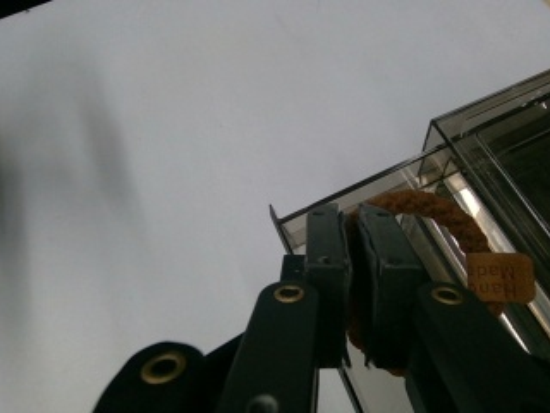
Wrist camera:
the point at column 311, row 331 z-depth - 0.060 m
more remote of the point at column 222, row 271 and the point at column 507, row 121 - the point at column 222, row 271
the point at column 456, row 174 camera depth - 0.124 m
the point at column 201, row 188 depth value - 0.251 m
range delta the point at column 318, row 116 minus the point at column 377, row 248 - 0.179 m
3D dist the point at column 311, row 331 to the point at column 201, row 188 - 0.201 m
